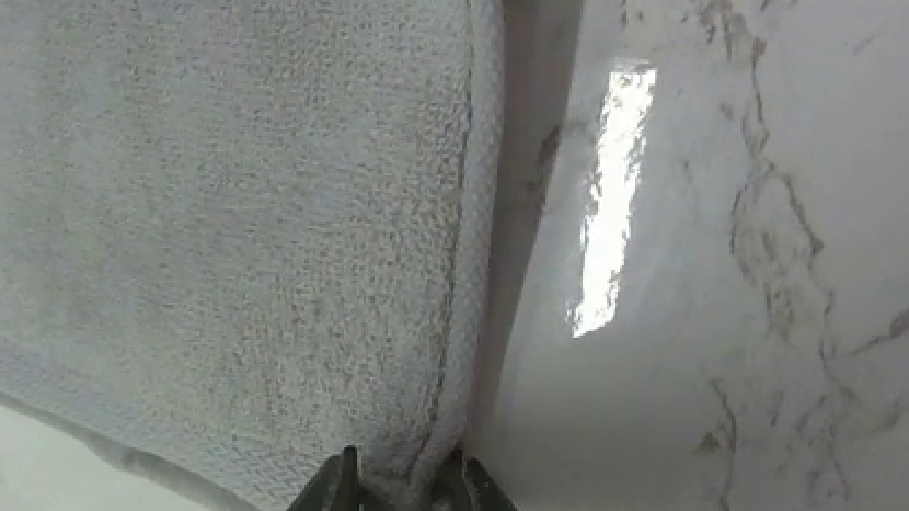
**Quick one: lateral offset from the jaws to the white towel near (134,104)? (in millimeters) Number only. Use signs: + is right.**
-53

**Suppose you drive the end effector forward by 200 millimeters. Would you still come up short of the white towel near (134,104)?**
nope

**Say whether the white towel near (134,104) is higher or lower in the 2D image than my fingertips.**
higher

